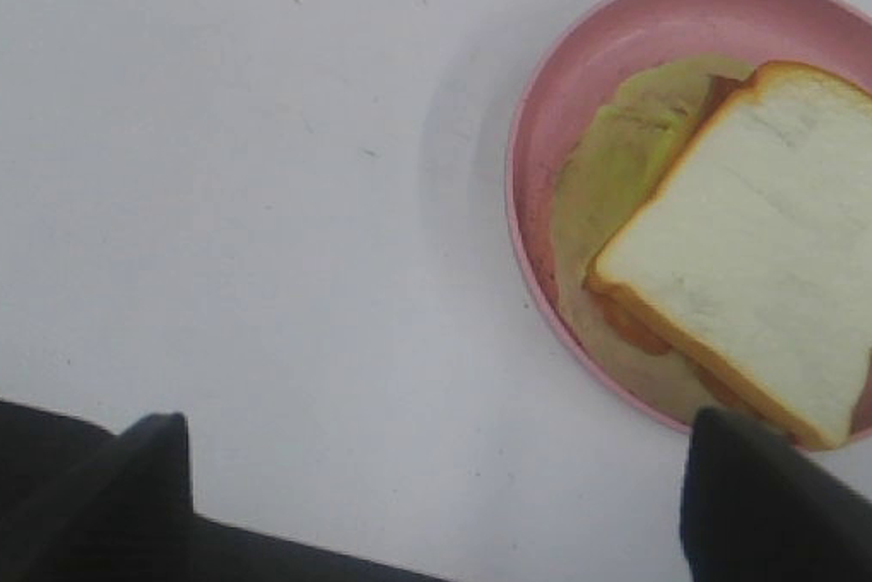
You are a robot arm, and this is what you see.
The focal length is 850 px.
forward reach from the gripper tips to the sandwich at [771, 267] - 7.9 inches
remaining fingertip advance to the round pink plate at [551, 130] - 10.8 inches
the round pink plate at [551, 130] horizontal side vs hand - right
required lateral move for the sandwich at [771, 267] - right
